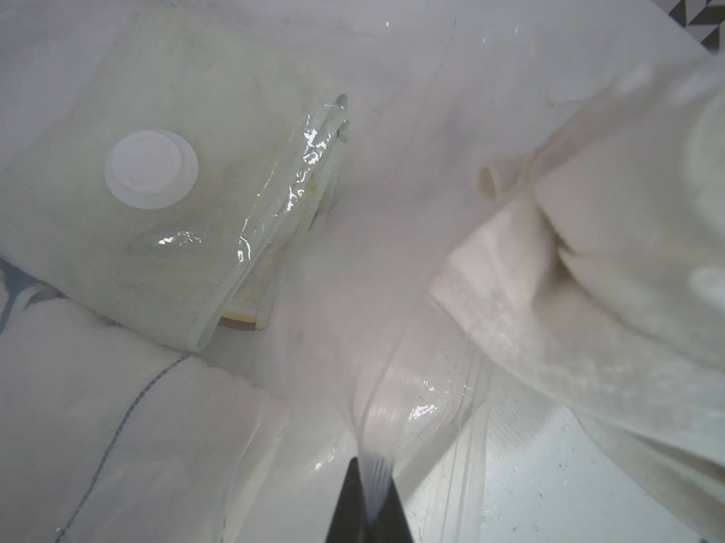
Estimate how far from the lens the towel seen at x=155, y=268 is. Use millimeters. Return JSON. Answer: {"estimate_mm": 201}
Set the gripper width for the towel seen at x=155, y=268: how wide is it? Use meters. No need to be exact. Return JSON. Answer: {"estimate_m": 0.17}
